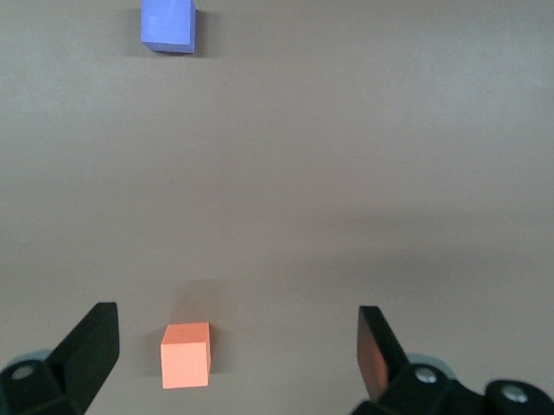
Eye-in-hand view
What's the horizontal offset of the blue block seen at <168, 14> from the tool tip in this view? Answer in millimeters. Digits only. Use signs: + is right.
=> -108
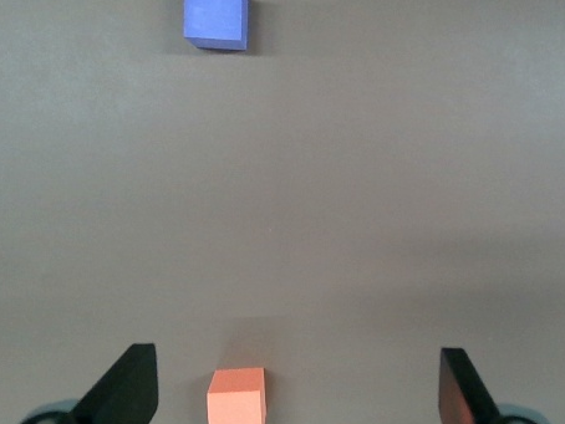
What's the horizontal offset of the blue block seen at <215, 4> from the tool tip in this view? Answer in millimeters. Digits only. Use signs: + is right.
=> -108
